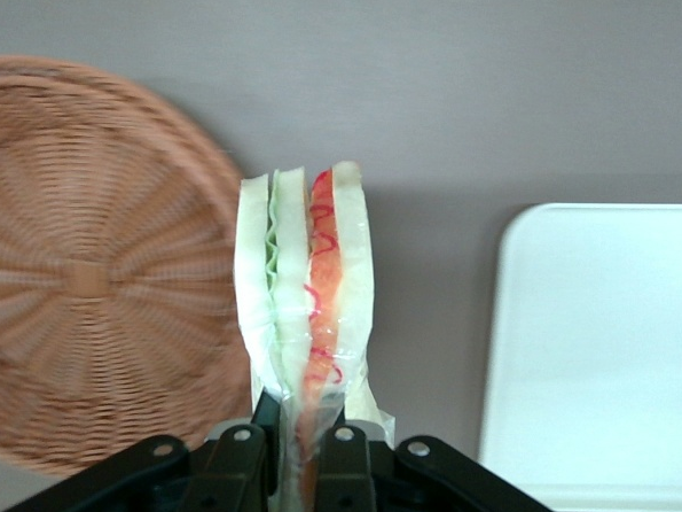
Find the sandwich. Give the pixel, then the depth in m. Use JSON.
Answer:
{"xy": [308, 308], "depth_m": 0.131}

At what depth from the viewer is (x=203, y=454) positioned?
114mm

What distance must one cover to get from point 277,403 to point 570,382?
0.30m

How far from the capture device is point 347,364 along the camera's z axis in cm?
13.2

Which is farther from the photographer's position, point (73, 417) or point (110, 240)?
point (73, 417)

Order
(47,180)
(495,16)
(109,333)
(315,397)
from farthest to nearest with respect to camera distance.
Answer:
(109,333), (47,180), (495,16), (315,397)

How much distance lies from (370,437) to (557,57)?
0.29m

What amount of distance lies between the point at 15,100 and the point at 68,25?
0.07 meters

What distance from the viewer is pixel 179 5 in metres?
0.29

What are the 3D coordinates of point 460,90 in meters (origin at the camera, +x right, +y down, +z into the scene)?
(0.082, -0.114, 0.305)

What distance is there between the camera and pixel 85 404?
0.36m

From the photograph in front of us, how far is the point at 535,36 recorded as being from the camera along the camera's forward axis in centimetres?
29.6

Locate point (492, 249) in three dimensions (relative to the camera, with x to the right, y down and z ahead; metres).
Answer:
(0.113, -0.005, 0.332)

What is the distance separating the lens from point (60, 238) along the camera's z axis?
1.073ft

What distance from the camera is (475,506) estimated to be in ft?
0.29

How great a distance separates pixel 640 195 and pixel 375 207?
0.19 metres

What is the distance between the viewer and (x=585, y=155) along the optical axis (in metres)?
0.31

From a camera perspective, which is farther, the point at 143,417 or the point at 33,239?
the point at 143,417
